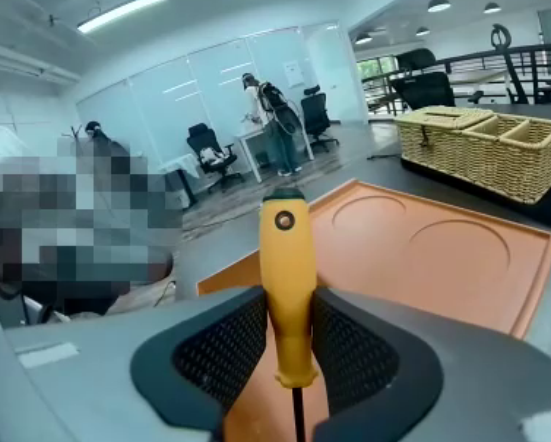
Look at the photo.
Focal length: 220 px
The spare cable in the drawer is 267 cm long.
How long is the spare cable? 267 cm
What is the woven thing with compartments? It is a wicker storage basket.
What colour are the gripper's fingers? Black
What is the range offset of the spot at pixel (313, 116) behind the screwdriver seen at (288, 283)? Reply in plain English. Around 3.24 meters deeper.
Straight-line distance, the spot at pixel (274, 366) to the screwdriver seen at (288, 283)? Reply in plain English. The distance is about 0.13 meters.
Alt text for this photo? A robot gripper holds a tool above a tray on a table in a bright office.
